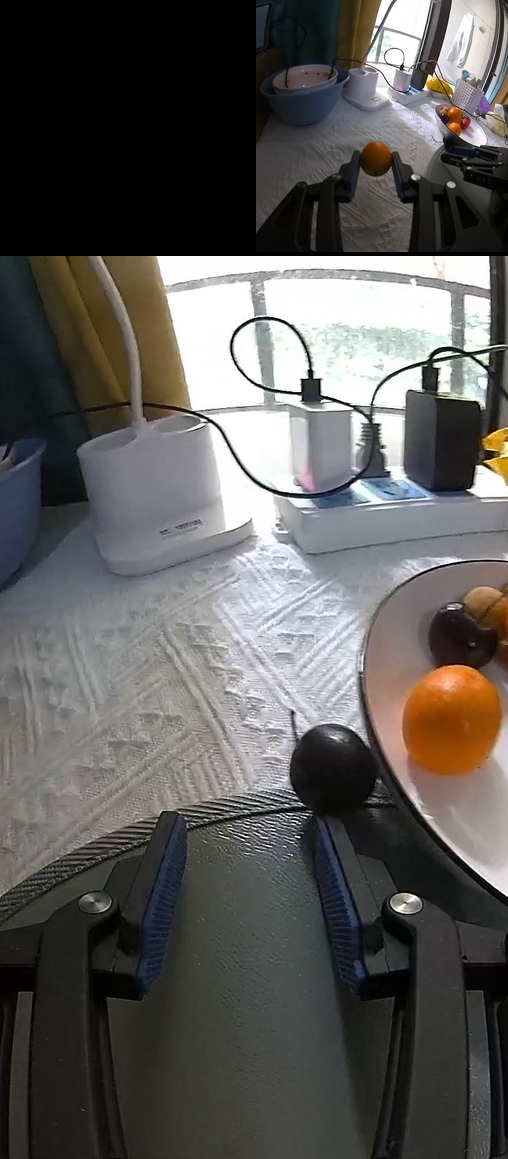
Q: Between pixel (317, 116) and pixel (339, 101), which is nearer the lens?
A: pixel (317, 116)
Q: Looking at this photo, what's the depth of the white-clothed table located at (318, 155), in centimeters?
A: 14.7 centimeters
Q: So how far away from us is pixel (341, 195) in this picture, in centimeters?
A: 6.4 centimeters
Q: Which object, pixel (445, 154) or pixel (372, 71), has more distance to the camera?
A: pixel (372, 71)
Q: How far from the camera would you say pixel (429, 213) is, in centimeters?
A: 4.6 centimeters
